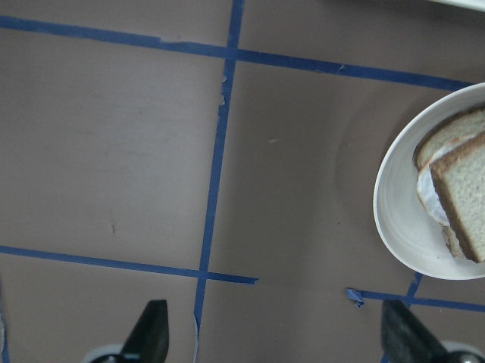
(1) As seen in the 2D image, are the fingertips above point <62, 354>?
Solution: Yes.
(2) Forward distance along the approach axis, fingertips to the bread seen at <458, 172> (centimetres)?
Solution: In the pointing direction, the distance still to close between the jaws and the bread seen at <458, 172> is 14.5 centimetres.
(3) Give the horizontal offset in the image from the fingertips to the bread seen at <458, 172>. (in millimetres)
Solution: The TCP must translate sideways to align with the bread seen at <458, 172>, by 171 millimetres right.
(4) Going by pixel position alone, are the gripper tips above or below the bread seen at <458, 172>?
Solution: In the shot, the gripper tips are below the bread seen at <458, 172>.
